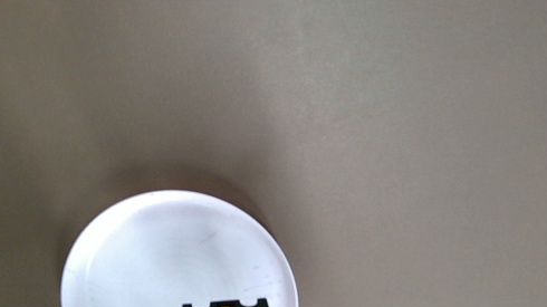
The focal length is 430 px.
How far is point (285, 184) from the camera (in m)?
0.33
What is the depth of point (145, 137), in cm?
32.8
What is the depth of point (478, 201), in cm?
33.0
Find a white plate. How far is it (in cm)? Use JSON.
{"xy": [161, 250], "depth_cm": 34.3}
